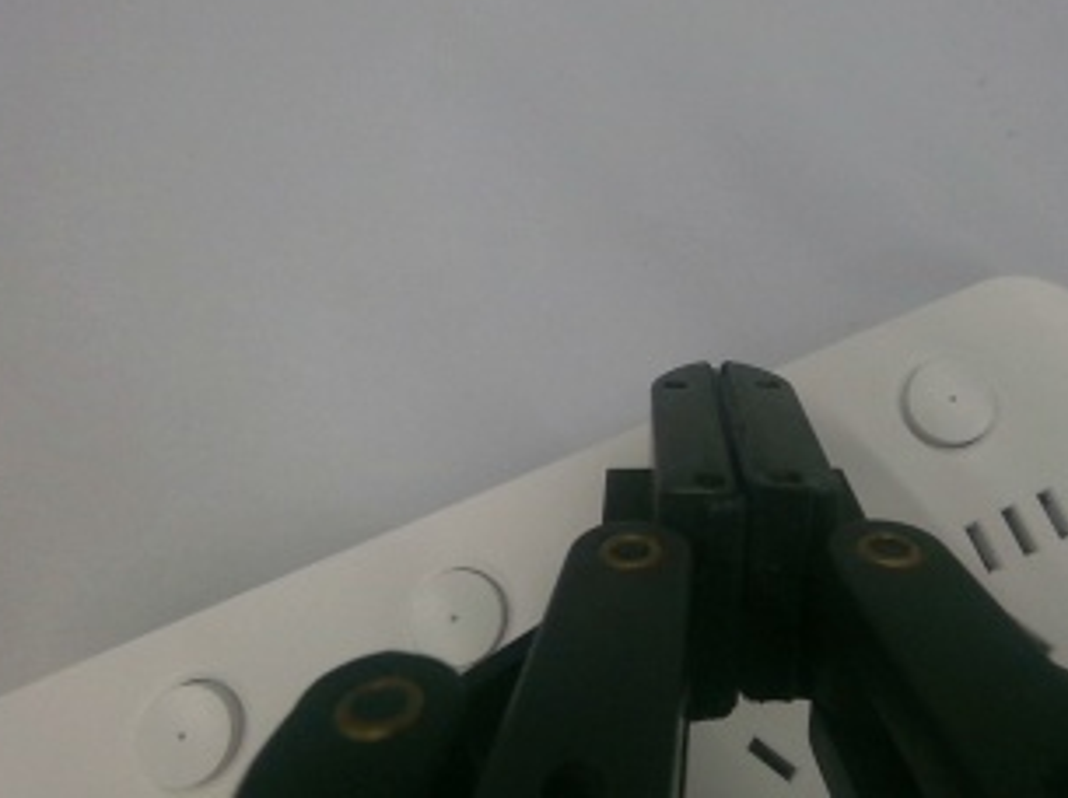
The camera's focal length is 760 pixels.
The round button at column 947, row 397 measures 1.4 centimetres across.
